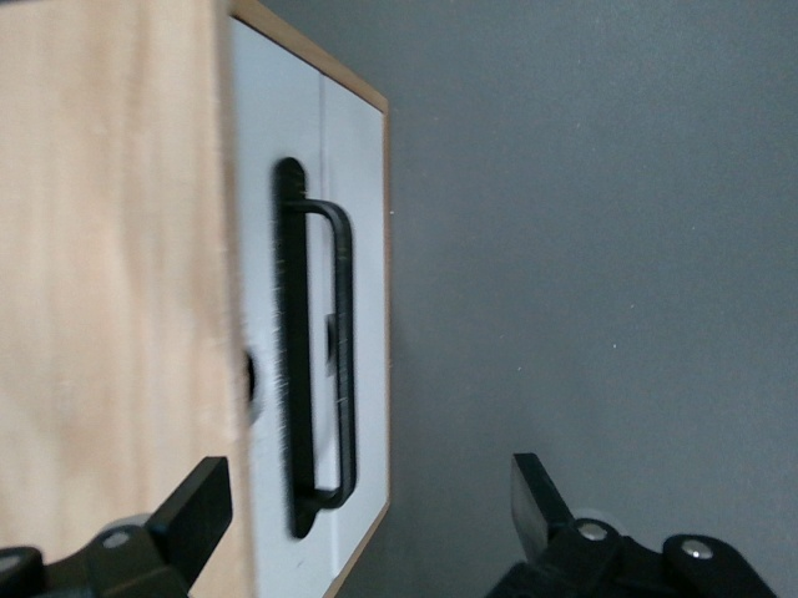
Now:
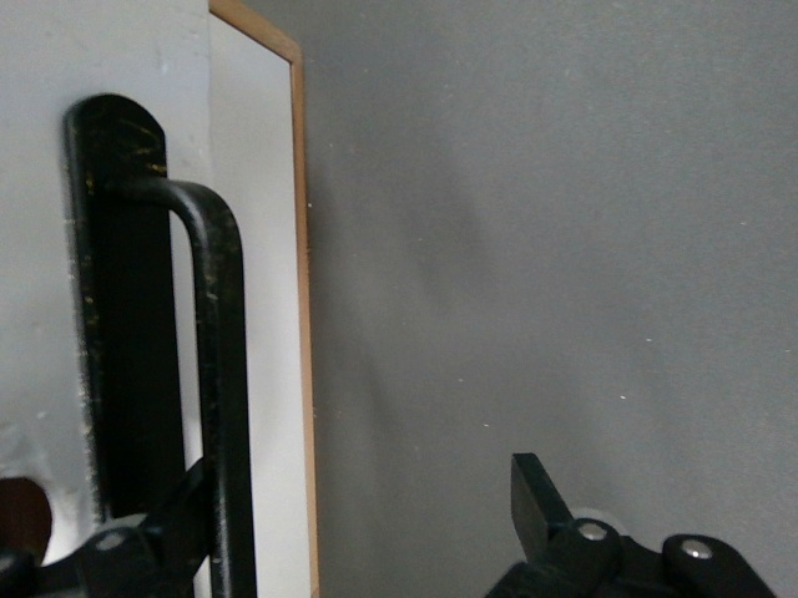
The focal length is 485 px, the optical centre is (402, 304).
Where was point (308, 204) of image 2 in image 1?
[391, 212]
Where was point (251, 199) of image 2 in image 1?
[362, 210]
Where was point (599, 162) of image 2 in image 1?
[599, 186]
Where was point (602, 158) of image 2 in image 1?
[602, 184]
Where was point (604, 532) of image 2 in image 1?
on the gripper
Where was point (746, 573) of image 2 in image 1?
on the gripper
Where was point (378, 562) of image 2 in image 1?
[435, 476]
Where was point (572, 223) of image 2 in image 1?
[581, 228]
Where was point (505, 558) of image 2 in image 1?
hidden
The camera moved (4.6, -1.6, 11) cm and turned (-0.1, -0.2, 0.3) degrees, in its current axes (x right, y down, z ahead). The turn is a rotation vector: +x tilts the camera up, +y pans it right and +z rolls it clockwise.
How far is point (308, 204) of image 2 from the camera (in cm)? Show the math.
In image 1: (391, 212)
Lens distortion: small
Corrected for the turn = (391, 212) rotated by (0.1, 0.2, -0.3) degrees = (392, 211)
Parallax in x = 392 - 308 = 84 px
Pixels from centre = 392 - 402 = -10 px
Depth = (focal length * move right - pixels from centre * move ahead) / parallax = (485 * 4.6 - (-10) * 11) / 84 = (2231 - (-110)) / 84 = 2341 / 84 = 27.9 cm
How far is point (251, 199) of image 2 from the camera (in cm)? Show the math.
In image 1: (362, 210)
Lens distortion: small
Corrected for the turn = (362, 210) rotated by (0.1, 0.2, -0.3) degrees = (363, 209)
Parallax in x = 363 - 251 = 112 px
Pixels from centre = 363 - 402 = -39 px
Depth = (focal length * move right - pixels from centre * move ahead) / parallax = (485 * 4.6 - (-39) * 11) / 112 = (2231 - (-429)) / 112 = 2660 / 112 = 23.8 cm
